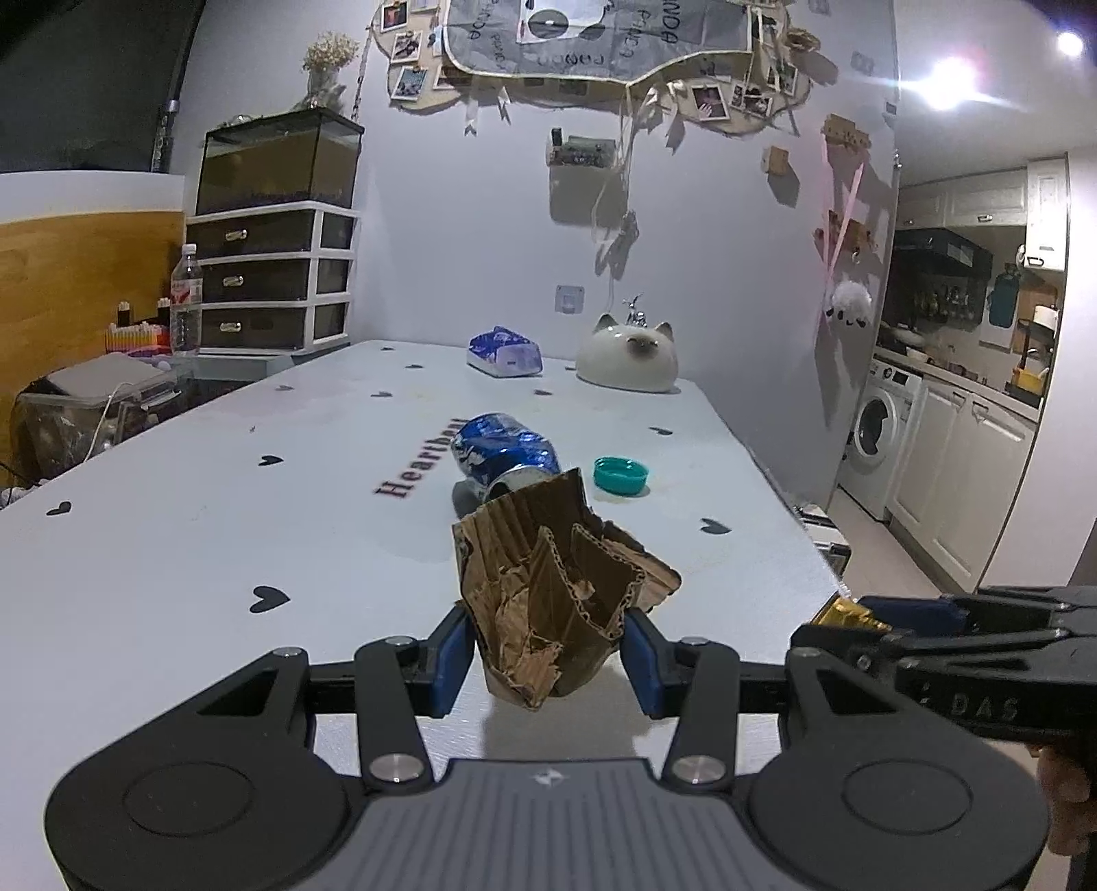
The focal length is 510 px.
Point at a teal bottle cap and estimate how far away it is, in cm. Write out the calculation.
Position in the image: (621, 475)
Edges: (593, 472), (647, 481)
Size in pixels = sqrt((647 - 593)^2 + (481 - 472)^2) = 55 px
Real size ≈ 4.8 cm
Distance from the camera = focal length * real size / size in pixels = 510 * 4.8 / 55 = 44.5 cm
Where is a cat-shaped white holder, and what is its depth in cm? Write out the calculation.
Position in the image: (628, 357)
Edges: (580, 345), (678, 357)
Size in pixels = sqrt((678 - 580)^2 + (357 - 345)^2) = 99 px
Real size ≈ 16.7 cm
Distance from the camera = focal length * real size / size in pixels = 510 * 16.7 / 99 = 86.0 cm
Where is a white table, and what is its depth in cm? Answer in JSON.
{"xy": [206, 535], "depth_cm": 30.0}
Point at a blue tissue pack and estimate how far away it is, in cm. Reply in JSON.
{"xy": [504, 354], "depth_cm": 79.9}
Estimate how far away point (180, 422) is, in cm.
49.5
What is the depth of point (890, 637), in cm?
14.1
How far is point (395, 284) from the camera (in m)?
0.992
